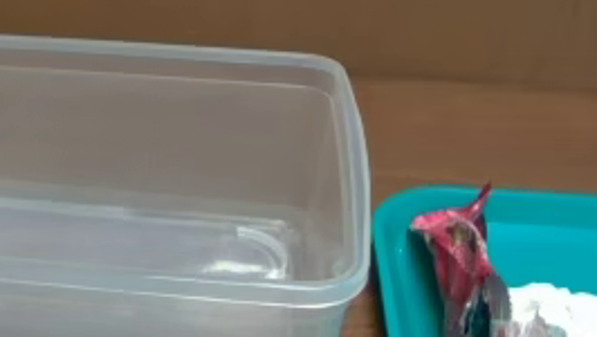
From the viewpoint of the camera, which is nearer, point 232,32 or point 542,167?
point 542,167

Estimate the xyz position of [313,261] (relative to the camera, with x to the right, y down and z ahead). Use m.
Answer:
(0.006, 0.049, 0.389)

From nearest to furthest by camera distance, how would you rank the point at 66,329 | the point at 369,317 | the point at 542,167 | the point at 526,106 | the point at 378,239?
the point at 66,329 → the point at 369,317 → the point at 378,239 → the point at 542,167 → the point at 526,106

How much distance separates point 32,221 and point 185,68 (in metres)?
0.126

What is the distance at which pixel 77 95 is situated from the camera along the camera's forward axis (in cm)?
37.6

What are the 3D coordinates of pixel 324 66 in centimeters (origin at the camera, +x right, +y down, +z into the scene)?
(1.1, -5.1, 36.4)

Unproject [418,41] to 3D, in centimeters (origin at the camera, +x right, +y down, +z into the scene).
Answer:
(9.5, -10.4, 60.9)

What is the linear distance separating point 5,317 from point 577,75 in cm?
51.4

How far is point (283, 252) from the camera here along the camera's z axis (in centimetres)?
39.3

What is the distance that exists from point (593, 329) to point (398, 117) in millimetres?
283

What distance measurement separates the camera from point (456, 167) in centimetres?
49.4

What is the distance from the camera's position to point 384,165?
0.489 m

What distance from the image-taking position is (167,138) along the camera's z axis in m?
0.394

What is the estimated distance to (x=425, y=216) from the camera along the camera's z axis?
41.9cm

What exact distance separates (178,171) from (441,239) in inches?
5.72

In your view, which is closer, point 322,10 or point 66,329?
point 66,329

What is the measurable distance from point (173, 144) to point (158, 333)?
0.170m

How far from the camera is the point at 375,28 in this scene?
60.3 cm

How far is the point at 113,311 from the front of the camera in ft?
0.765

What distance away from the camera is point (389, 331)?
337mm

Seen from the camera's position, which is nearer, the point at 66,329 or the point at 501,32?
the point at 66,329

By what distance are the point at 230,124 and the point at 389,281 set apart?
0.372 feet

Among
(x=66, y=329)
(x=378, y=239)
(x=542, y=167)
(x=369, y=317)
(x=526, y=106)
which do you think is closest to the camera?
(x=66, y=329)
